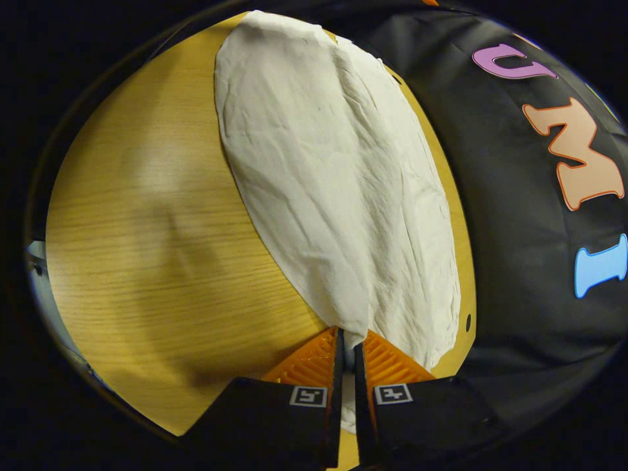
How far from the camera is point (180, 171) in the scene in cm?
9.0

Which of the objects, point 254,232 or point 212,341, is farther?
point 254,232

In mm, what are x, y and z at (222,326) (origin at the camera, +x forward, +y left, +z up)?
(90, 48, -51)

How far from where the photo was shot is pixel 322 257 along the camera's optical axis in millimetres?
124

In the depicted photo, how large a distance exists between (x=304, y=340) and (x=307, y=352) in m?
0.02

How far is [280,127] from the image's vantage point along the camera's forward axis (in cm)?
11.9

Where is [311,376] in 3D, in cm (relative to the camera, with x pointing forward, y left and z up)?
(7.3, 0.4, -7.0)

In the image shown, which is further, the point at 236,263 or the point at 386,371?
the point at 236,263

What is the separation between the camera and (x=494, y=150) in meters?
0.41

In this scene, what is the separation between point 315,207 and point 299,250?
0.103ft

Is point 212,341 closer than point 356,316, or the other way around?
point 212,341

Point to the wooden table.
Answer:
(139, 229)

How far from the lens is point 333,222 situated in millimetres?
134

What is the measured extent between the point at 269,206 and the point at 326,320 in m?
0.09

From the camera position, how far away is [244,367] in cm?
8.7

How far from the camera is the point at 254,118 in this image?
4.37 inches

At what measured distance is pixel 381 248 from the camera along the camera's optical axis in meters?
0.16

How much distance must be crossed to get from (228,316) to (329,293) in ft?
0.20
